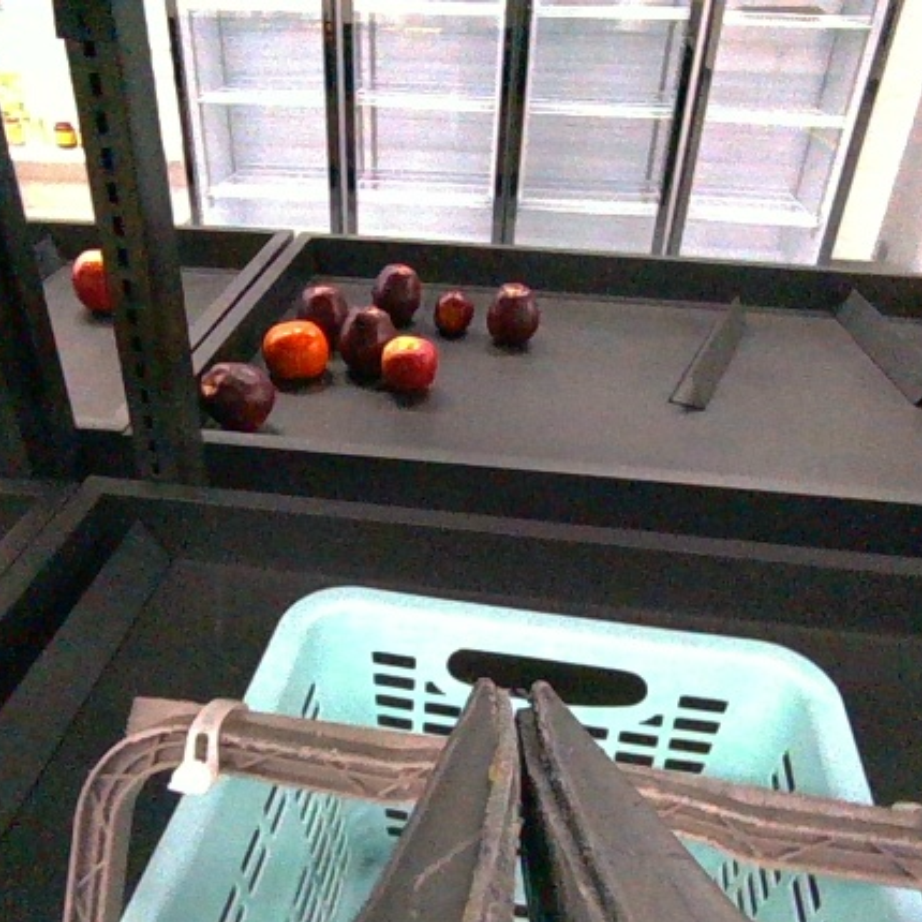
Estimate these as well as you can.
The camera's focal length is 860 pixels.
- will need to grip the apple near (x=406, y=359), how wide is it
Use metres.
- About 0.069 m.
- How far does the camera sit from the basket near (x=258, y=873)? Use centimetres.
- About 38.4 cm.
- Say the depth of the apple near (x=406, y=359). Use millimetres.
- About 1102 mm.
